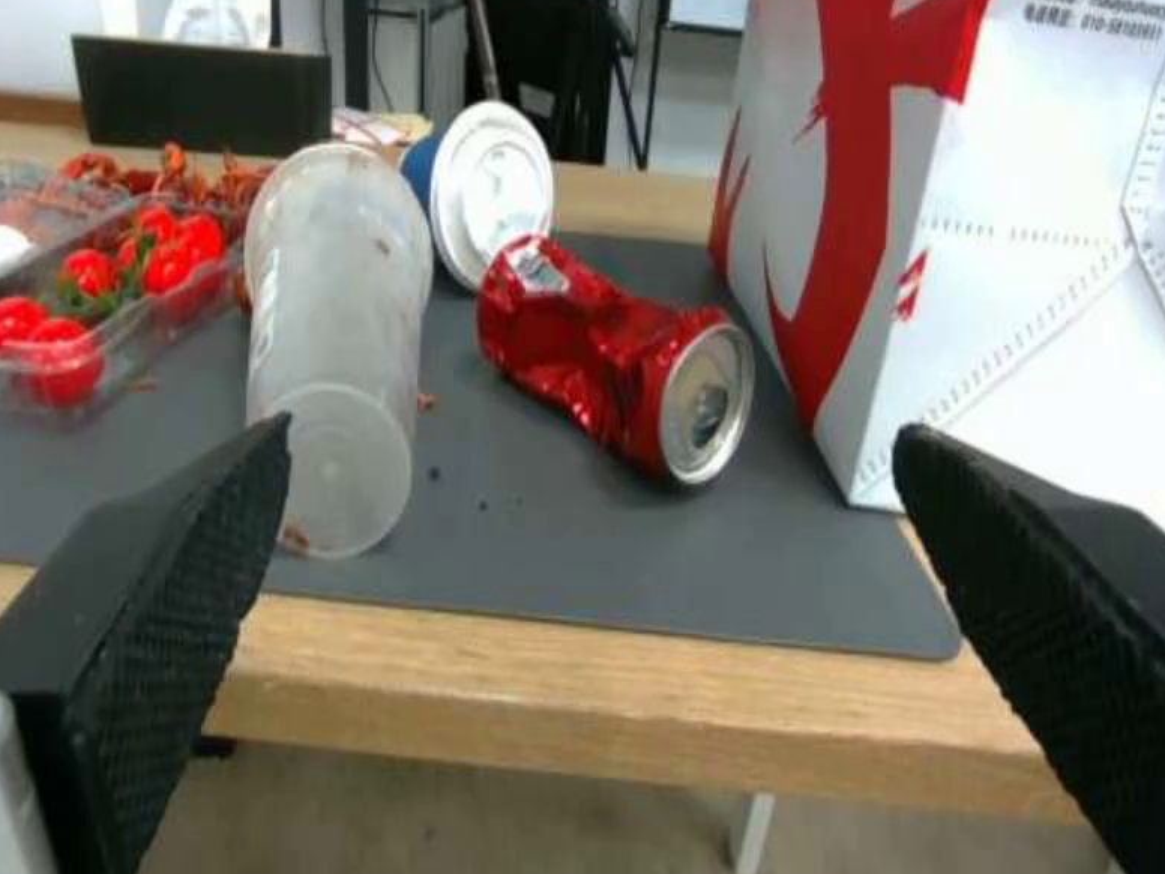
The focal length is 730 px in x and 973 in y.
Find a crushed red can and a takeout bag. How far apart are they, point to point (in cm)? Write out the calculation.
Crushed red can: at (616, 361), depth: about 31.8 cm
Takeout bag: at (1006, 165), depth: about 26.9 cm
Offset in the image plane: about 14.9 cm
Depth offset = 31.8 - 26.9 = 4.9 cm
Distance = sqrt(offset in the image plane^2 + depth offset^2) = sqrt(14.9^2 + 4.9^2) = 15.7 cm
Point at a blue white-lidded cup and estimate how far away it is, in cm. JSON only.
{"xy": [488, 186], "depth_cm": 47.5}
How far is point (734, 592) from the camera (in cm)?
26.9
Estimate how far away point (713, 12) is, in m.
2.48
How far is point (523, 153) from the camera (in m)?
0.47
